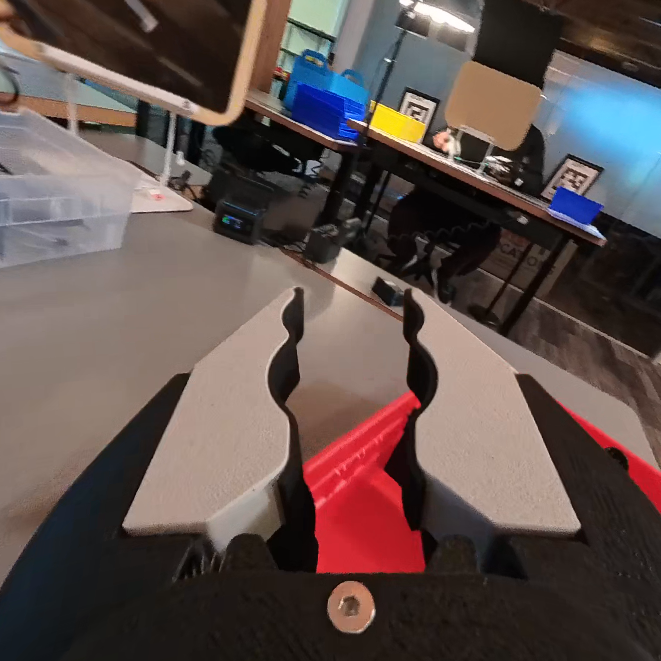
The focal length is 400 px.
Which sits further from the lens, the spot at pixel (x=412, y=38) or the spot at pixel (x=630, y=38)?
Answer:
The spot at pixel (x=412, y=38)
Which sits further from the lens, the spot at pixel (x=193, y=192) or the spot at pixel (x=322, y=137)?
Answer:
The spot at pixel (x=322, y=137)
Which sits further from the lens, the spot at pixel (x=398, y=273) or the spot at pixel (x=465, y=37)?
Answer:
The spot at pixel (x=398, y=273)
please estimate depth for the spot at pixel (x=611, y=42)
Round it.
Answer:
Approx. 3.0 metres
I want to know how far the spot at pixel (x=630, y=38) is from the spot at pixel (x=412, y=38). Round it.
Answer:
Approx. 1.7 metres
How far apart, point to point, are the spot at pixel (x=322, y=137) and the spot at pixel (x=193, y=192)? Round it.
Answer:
Approx. 1.3 metres
